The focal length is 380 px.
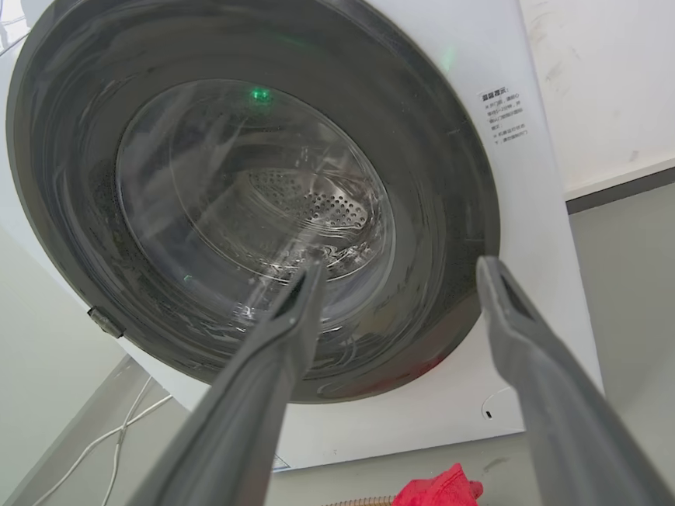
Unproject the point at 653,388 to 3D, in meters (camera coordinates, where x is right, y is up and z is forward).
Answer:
(0.475, -0.207, 0.511)

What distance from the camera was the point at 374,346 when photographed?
0.45 meters

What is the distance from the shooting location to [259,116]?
0.38 metres

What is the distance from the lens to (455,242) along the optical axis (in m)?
0.34

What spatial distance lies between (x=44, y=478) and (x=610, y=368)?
1483 millimetres

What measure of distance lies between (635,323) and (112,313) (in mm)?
796

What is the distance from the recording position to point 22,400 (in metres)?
1.15

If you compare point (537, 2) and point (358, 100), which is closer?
point (358, 100)

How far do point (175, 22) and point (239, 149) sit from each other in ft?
0.44

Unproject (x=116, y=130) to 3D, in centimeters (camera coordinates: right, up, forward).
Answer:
(-21.0, 11.7, 39.5)

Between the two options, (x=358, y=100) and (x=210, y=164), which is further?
(x=210, y=164)

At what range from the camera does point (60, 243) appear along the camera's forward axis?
1.455 feet

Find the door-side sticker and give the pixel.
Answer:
[502,115]

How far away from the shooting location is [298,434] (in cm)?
67.8

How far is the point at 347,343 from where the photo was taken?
469mm

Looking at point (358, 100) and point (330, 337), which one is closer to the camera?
point (358, 100)

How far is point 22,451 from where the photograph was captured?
3.809 ft

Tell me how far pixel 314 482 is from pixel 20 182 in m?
0.64
